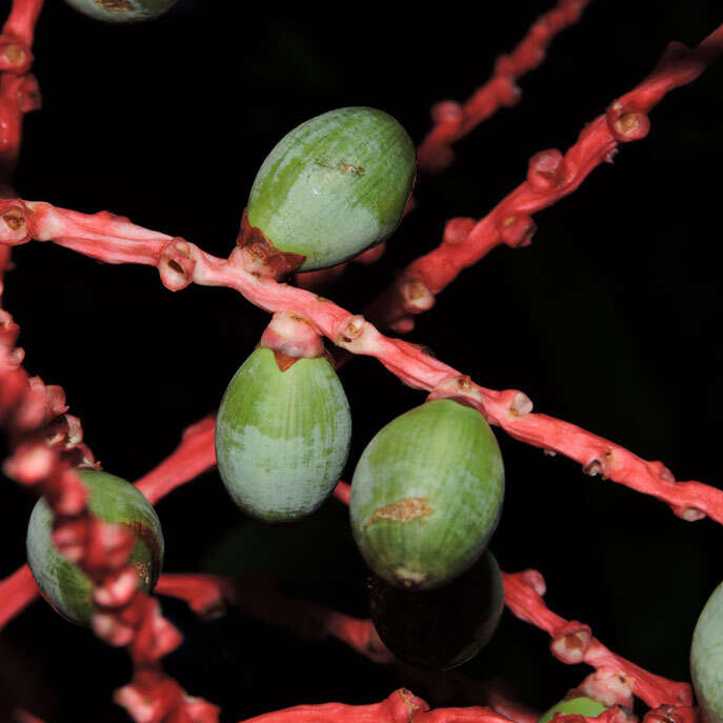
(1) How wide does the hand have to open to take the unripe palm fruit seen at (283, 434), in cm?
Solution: 1.0 centimetres
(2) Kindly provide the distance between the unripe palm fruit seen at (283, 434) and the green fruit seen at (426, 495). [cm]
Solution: 1.3 centimetres
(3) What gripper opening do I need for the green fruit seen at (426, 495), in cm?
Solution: 1.1 centimetres
